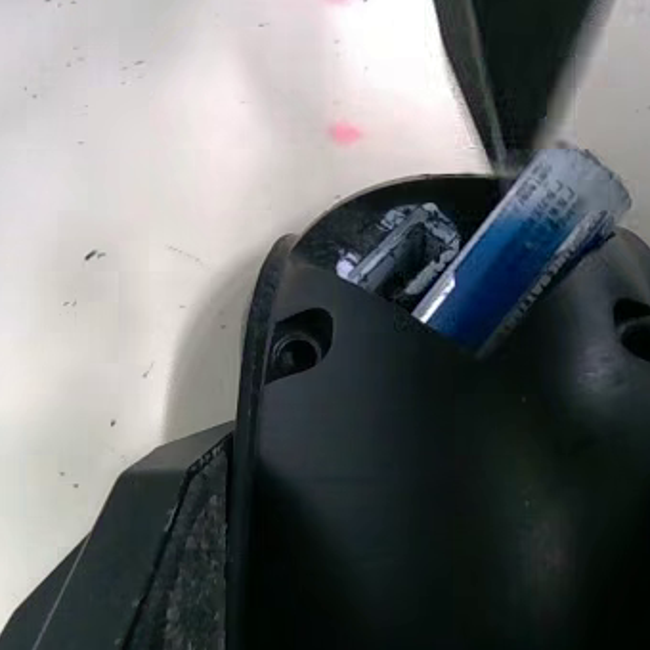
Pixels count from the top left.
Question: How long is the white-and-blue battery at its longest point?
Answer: 2.8 cm

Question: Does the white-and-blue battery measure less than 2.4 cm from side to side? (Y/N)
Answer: Y

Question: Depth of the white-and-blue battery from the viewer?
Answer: 9.2 cm

